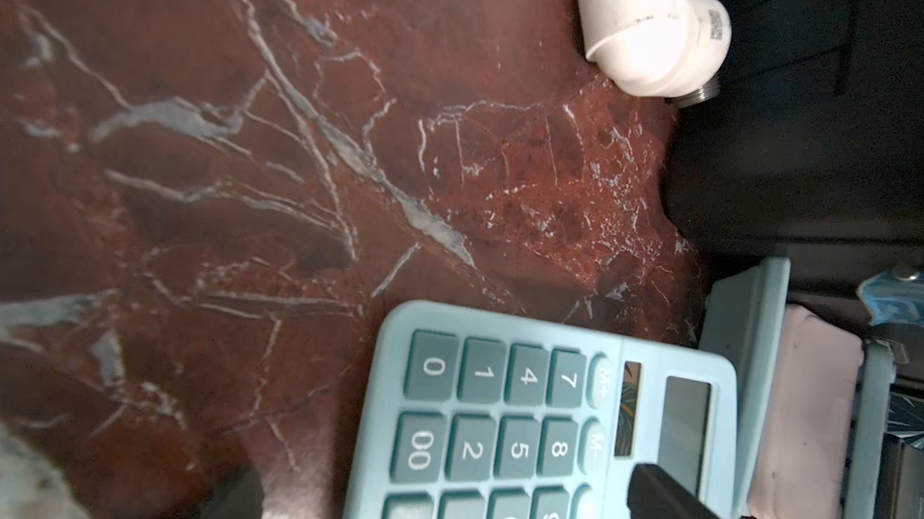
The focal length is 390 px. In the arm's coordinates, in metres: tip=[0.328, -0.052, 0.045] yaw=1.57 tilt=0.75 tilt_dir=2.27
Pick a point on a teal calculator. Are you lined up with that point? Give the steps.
Teal calculator: at (515, 415)
Going straight down, the gripper lands at: (408, 452)
Offset right in the image ≈ 0.037 m
Offset up in the image ≈ 0.003 m
Image right, in the arm's axes = (cos(yaw), sin(yaw)) = (cos(1.57), sin(1.57)) = (0.001, 1.000)
Image up, in the arm's axes = (-sin(yaw), cos(yaw)) = (-1.000, 0.001)
Move = offset right × image right + offset up × image up = 0.037 × (0.001, 1.000) + 0.003 × (-1.000, 0.001) = (-0.003, 0.037) m
New position = tip + move = (0.328, -0.052) + (-0.003, 0.037) = (0.325, -0.015) m
Length of the move = √((-0.003)² + 0.037²) = 0.037 m
Lined up (within 0.02 m)? 0.037 ≥ 0.02, so no
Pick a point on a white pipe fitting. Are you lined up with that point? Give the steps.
White pipe fitting: at (657, 33)
Going straight down, the gripper lands at: (408, 452)
Offset right in the image ≈ 0.092 m
Offset up in the image ≈ 0.128 m
Image right, in the arm's axes = (cos(yaw), sin(yaw)) = (cos(1.57), sin(1.57)) = (0.001, 1.000)
Image up, in the arm's axes = (-sin(yaw), cos(yaw)) = (-1.000, 0.001)
Move = offset right × image right + offset up × image up = 0.092 × (0.001, 1.000) + 0.128 × (-1.000, 0.001) = (-0.128, 0.092) m
New position = tip + move = (0.328, -0.052) + (-0.128, 0.092) = (0.200, 0.040) m
Length of the move = √((-0.128)² + 0.092²) = 0.158 m
Lined up (within 0.02 m)? 0.158 ≥ 0.02, so no
